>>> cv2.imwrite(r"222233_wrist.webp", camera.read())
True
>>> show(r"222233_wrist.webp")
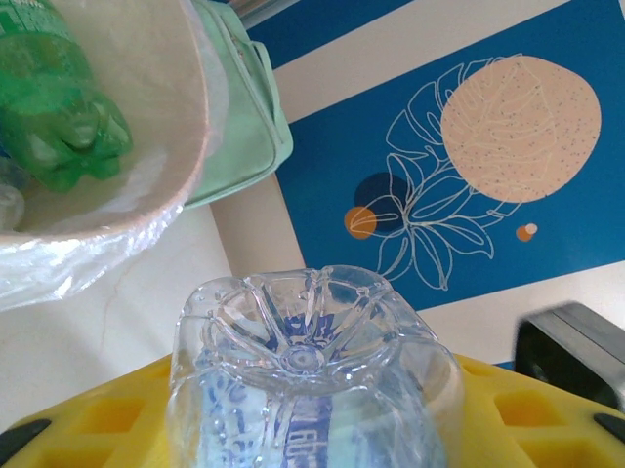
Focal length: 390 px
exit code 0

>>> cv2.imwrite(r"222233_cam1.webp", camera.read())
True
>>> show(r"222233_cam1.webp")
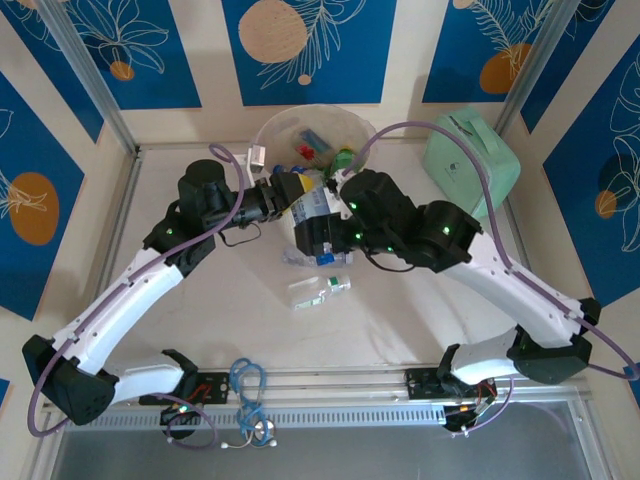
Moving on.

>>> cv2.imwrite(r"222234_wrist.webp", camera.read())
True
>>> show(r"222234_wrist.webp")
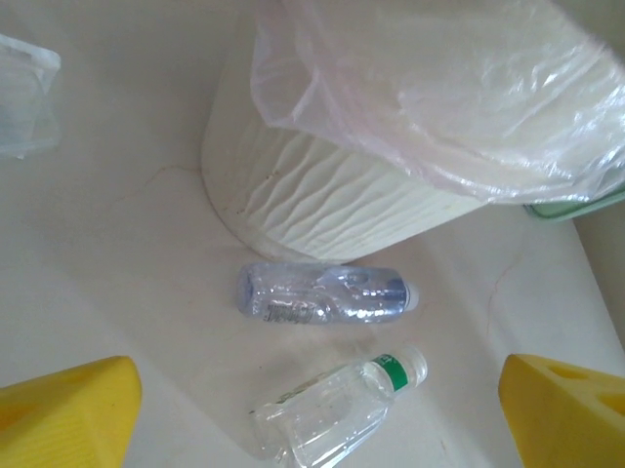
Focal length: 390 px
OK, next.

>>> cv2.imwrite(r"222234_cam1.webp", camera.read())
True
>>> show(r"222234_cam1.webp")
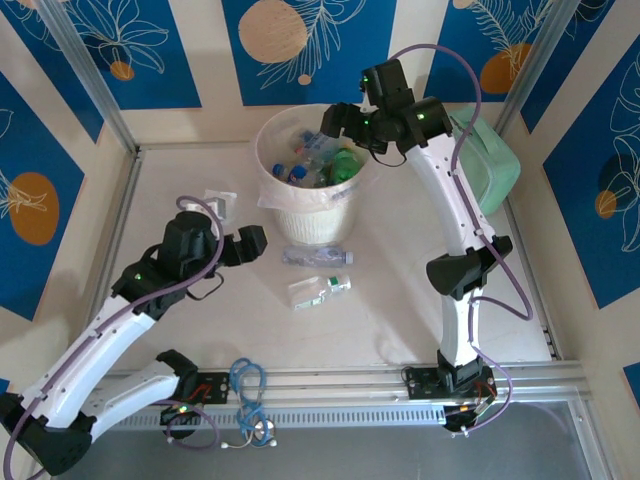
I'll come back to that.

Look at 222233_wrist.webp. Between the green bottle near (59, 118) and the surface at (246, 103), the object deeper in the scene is the surface at (246, 103).
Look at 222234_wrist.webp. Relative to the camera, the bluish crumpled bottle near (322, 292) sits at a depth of 33.7 centimeters.
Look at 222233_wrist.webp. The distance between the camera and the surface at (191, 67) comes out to 24.7 centimeters.
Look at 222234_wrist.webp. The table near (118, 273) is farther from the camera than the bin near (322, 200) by 5.1 centimeters.
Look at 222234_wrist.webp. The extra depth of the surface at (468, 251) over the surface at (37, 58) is 18.6 centimeters.
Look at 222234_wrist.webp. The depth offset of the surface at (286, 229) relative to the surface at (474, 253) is -21.6 centimeters.
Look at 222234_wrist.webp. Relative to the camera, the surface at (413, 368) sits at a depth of 35.1 centimeters.
